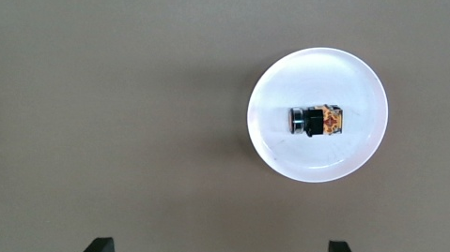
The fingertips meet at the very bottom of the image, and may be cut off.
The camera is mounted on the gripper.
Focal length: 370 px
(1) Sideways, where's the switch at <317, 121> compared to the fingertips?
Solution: right: 10.2 cm
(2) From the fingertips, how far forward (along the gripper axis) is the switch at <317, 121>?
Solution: about 30.6 cm
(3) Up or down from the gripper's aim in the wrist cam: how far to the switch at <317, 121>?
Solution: up: 2.0 cm
